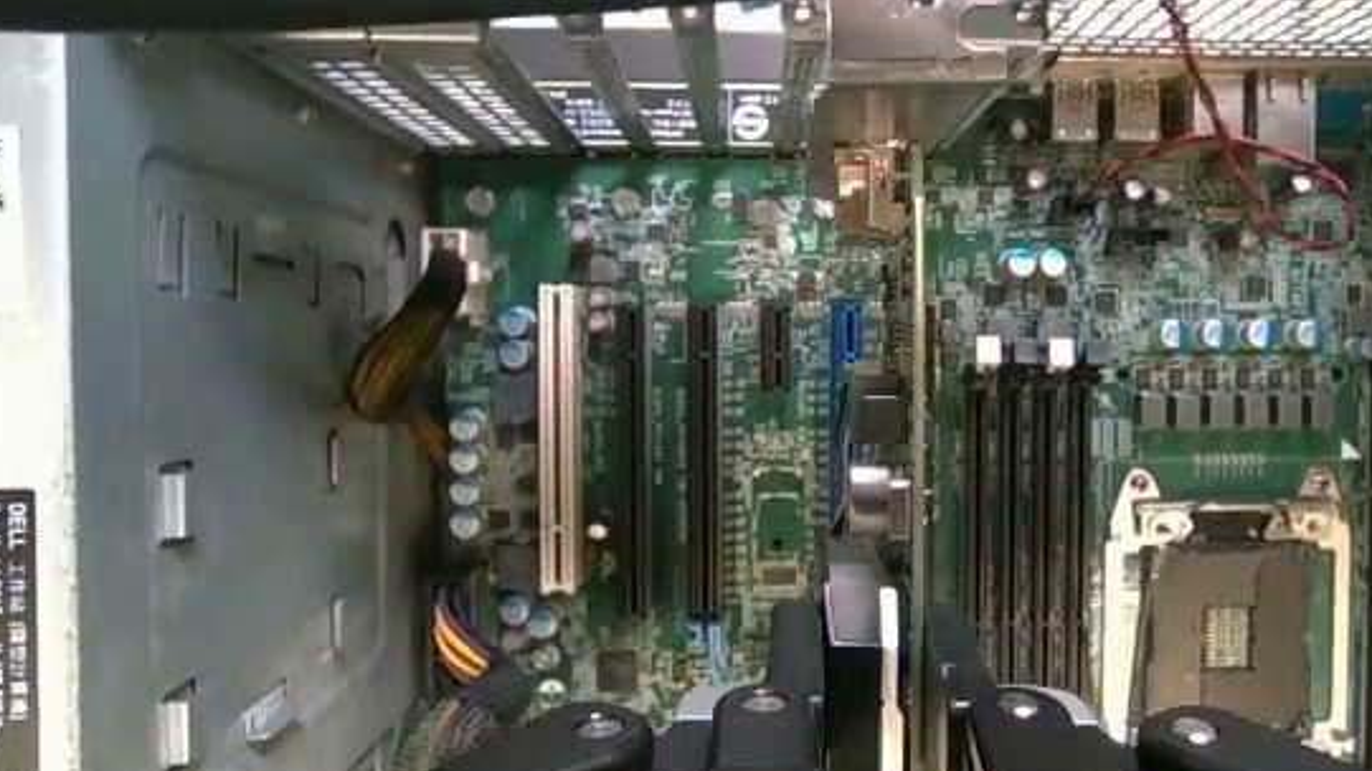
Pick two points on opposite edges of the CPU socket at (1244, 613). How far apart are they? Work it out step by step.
True size: about 7.8 cm
Edges: (1101, 613), (1350, 613)
Size in the image = 1350 - 1101 = 249 px
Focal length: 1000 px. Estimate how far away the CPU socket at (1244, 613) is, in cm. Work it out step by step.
Distance = focal length * true size / size in the image = 1000 * 7.8 / 249 = 31.3 cm
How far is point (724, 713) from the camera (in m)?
0.110
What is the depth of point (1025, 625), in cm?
29.4
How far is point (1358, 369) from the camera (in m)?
0.299
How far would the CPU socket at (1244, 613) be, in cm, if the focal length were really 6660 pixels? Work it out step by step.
Distance = focal length * true size / size in the image = 6660 * 7.8 / 249 = 208.6 cm
